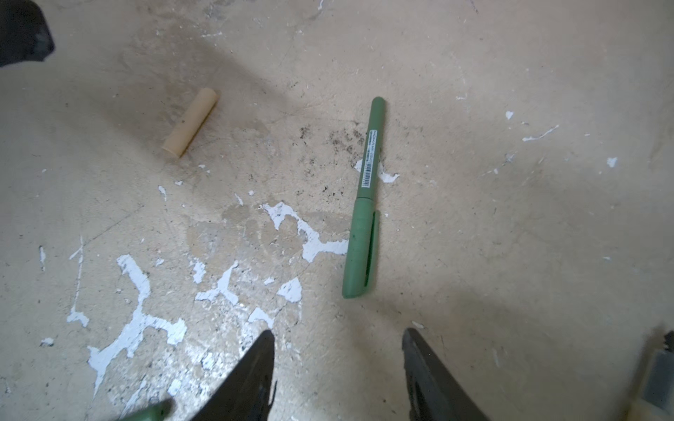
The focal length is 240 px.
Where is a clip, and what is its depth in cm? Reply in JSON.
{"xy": [375, 242], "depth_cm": 15.4}
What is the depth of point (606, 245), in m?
0.15
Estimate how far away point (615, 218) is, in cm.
15.2
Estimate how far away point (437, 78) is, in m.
0.19
